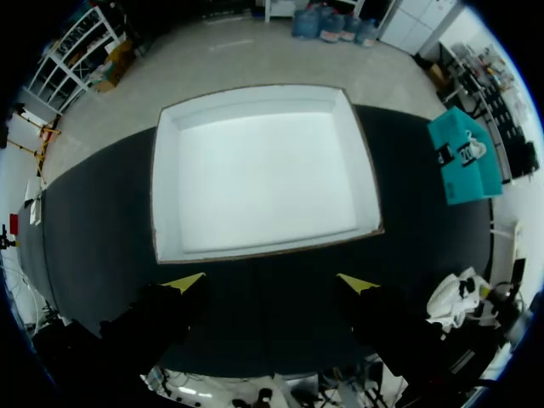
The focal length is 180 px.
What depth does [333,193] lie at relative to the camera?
36.3 cm

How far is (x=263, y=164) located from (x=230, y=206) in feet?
0.359

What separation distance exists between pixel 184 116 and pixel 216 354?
0.556 meters

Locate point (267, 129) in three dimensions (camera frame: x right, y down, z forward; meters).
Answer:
(-0.012, -0.175, 0.371)

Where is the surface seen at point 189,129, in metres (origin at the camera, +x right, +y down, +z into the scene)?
(-0.200, -0.189, 0.367)

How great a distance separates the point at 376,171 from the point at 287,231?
0.843 ft

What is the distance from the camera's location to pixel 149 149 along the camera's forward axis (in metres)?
0.361

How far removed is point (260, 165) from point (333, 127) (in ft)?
0.656

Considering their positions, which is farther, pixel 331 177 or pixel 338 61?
pixel 338 61

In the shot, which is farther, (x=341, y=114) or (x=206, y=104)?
(x=341, y=114)

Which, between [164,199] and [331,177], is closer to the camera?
[164,199]

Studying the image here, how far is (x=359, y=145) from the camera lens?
0.955 feet

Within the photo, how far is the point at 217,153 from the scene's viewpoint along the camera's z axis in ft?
1.192

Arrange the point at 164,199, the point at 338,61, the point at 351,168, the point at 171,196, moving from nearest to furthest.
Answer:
the point at 164,199 → the point at 171,196 → the point at 351,168 → the point at 338,61

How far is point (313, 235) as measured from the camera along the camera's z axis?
354 millimetres

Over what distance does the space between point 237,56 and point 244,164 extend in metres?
0.386

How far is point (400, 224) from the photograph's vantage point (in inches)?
14.28

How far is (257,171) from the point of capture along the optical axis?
0.363 metres

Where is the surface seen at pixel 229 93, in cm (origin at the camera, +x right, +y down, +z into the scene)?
(-8.0, -21.6, 27.9)

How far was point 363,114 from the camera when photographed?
390mm

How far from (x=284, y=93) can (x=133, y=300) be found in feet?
2.007

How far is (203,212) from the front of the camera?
1.152ft

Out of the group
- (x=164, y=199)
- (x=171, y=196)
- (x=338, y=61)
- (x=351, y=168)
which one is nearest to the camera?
(x=164, y=199)
